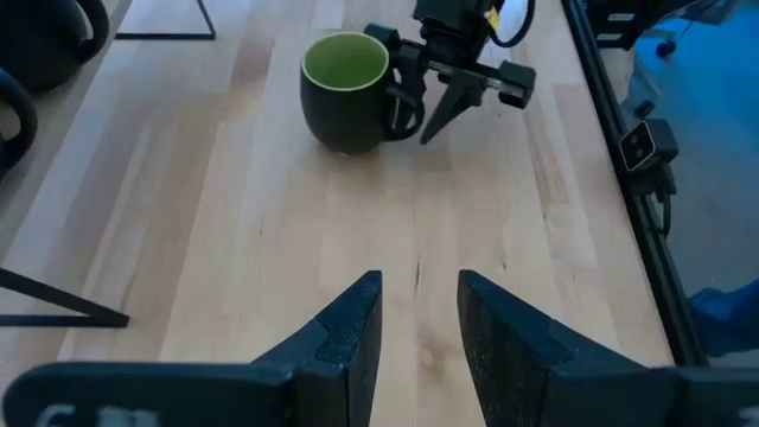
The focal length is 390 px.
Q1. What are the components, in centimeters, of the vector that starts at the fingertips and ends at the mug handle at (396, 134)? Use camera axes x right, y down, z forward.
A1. [0.5, -10.7, 29.9]

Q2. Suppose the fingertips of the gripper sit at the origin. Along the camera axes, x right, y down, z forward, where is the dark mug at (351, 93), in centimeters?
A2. [-3.9, -13.5, 24.6]

